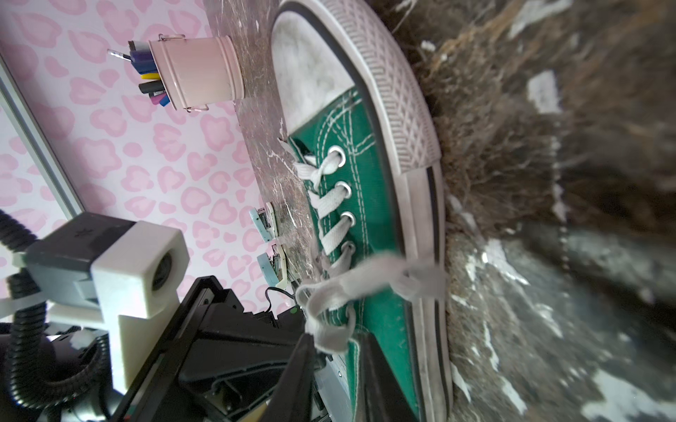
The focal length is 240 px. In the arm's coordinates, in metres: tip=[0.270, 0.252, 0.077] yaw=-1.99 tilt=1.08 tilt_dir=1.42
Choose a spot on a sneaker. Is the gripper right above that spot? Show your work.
Sneaker: at (362, 135)
Spot straight below the gripper: (419, 293)
Offset right in the picture ≈ -0.043 m
Offset up in the picture ≈ 0.059 m
Picture right, in the arm's axes = (cos(yaw), sin(yaw)) = (cos(-1.99), sin(-1.99)) = (-0.407, -0.913)
Picture up, in the arm's axes = (-sin(yaw), cos(yaw)) = (0.913, -0.407)
Move = offset right · picture right + offset up · picture up = -0.043 · (-0.407, -0.913) + 0.059 · (0.913, -0.407) = (0.071, 0.015) m
New position = tip + move = (0.270, 0.252) + (0.071, 0.015) = (0.341, 0.267) m
Length of the move = √(0.071² + 0.015²) = 0.073 m
Lined up (within 0.02 m)? 0.073 ≥ 0.02, so no
